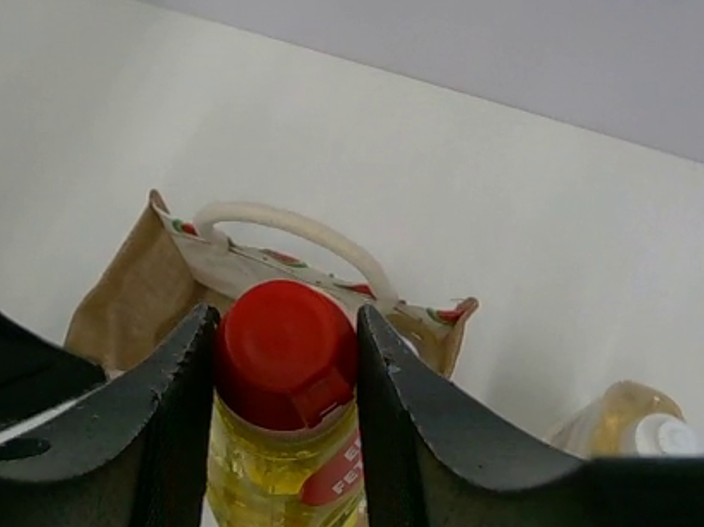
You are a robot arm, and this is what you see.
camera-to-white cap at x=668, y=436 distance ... 0.337 meters.
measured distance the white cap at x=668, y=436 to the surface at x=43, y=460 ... 0.331 meters.
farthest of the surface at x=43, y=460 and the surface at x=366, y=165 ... The surface at x=366, y=165.
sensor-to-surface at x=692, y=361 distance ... 0.554 meters.
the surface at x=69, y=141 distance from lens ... 0.614 meters.
